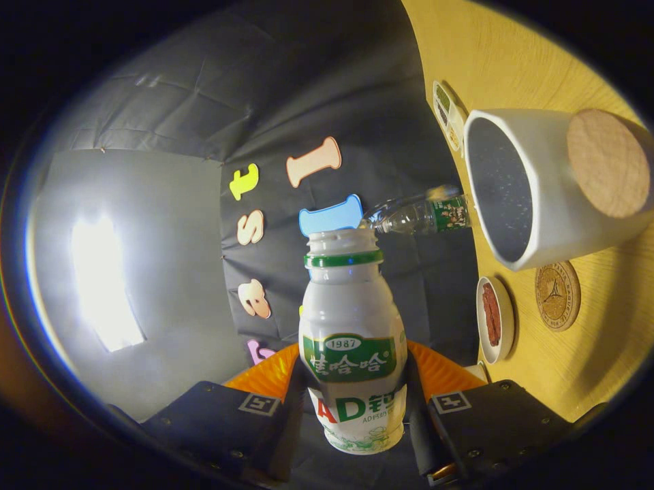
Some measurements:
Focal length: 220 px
(1) How much distance separates the camera from pixel (205, 140)?
Solution: 40.1 in
(2) Distance of pixel (397, 163) relative to pixel (315, 129)?
Solution: 17.3 in
(3) Depth to pixel (252, 180), please.
Solution: 45.0 in
(4) quick q: pixel (445, 351) farther from cam than pixel (265, 331)?
Solution: Nope
(5) Where along the depth axis is pixel (397, 163), counting from the camera?
Solution: 28.4 in
